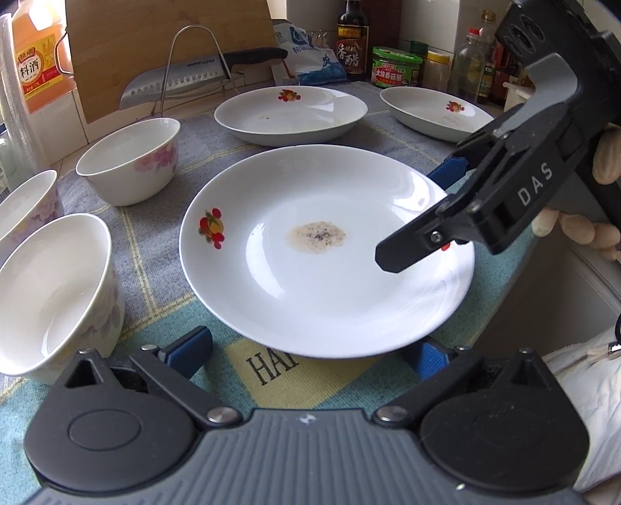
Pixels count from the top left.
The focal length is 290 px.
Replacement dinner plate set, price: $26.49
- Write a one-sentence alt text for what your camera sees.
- White plates and bowls sit on a towel-covered kitchen counter, with black gripper parts in the foreground.
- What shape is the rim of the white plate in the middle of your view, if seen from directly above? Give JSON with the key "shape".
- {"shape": "round"}
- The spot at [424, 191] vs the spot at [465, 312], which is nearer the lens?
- The spot at [465, 312] is in front.
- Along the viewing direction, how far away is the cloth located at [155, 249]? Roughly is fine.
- The cloth located at [155, 249] sits about 0.19m away.
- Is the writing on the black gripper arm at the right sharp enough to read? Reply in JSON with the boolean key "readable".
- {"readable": true}
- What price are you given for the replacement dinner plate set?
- $26.49
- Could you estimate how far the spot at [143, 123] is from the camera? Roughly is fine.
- Estimated at 0.25m.
